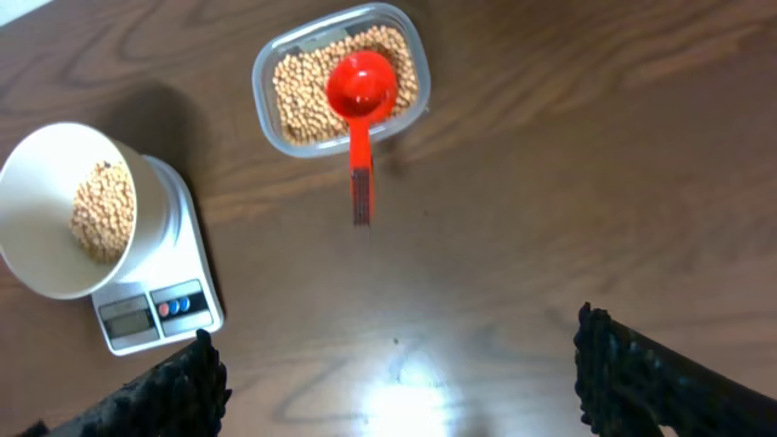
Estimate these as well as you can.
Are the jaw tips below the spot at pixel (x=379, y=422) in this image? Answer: no
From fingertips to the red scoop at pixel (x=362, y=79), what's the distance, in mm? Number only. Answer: 311
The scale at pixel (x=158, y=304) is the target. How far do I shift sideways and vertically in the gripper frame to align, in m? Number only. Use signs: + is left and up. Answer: [+0.259, -0.203]
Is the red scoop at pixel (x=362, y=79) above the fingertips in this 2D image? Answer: yes
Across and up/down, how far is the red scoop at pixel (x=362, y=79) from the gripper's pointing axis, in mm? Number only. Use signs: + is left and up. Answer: [+23, +36]
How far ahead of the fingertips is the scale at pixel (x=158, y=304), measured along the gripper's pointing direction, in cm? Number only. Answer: 28.9
